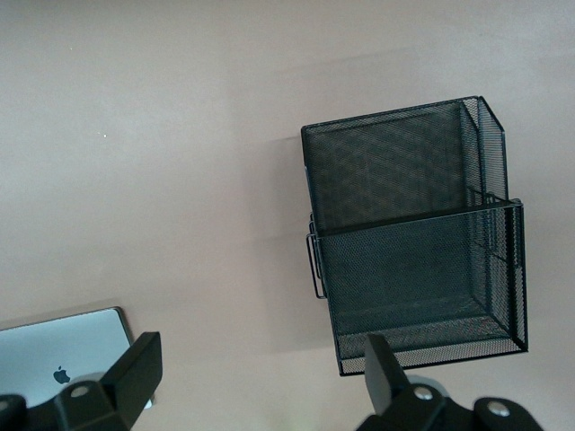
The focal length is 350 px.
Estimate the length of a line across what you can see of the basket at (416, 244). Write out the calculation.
Actual span ≈ 36.9 cm
Edge pixels: (397, 110), (435, 363)
Span in pixels = √((435 - 397)² + (363 - 110)²) = 256 px
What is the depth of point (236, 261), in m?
0.60
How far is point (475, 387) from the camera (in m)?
0.63
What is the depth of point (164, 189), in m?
0.57
